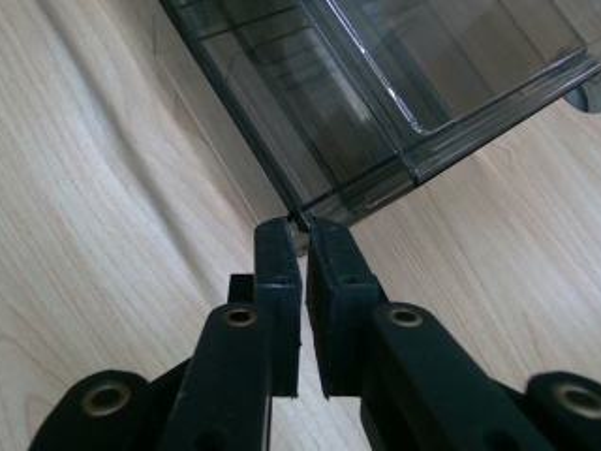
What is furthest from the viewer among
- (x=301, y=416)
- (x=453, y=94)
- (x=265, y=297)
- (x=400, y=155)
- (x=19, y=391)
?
(x=453, y=94)

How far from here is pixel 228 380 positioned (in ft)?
0.185

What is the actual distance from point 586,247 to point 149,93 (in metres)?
0.271

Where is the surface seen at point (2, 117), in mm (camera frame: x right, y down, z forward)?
(-140, -51, 178)

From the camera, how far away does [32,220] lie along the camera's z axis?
0.171m

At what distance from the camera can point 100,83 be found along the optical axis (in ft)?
0.645

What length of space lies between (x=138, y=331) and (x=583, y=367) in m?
0.239

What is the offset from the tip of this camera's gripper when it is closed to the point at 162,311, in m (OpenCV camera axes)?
(-0.061, 0.030, 0.066)

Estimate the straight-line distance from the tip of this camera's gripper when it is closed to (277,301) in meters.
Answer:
0.034

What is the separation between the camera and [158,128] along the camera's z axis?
200 mm

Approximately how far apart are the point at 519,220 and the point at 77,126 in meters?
0.249

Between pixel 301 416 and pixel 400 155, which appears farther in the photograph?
pixel 301 416

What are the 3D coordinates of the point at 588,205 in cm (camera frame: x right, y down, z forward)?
(18.0, -1.2, 27.3)

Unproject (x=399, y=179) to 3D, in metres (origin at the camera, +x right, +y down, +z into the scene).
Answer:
(0.026, -0.013, 0.114)

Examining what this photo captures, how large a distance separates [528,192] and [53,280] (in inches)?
10.48

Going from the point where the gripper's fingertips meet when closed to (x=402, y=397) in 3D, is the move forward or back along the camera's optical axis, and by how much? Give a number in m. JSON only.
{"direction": "back", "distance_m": 0.054}

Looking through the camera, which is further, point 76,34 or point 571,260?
point 571,260

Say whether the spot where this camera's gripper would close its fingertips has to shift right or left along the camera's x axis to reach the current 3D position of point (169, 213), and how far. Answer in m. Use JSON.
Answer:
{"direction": "left", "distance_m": 0.061}

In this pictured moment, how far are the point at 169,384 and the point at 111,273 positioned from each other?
0.129 metres

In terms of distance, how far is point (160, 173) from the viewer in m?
0.194

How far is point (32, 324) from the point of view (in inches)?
6.35

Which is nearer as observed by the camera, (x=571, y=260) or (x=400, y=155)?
(x=400, y=155)

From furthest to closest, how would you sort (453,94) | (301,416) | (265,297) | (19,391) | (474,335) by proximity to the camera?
(453,94) → (474,335) → (301,416) → (19,391) → (265,297)

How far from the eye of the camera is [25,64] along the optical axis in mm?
187

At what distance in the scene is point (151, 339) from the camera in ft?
0.571

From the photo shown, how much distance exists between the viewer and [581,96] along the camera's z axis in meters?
0.297

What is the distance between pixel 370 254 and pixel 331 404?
3.01 inches
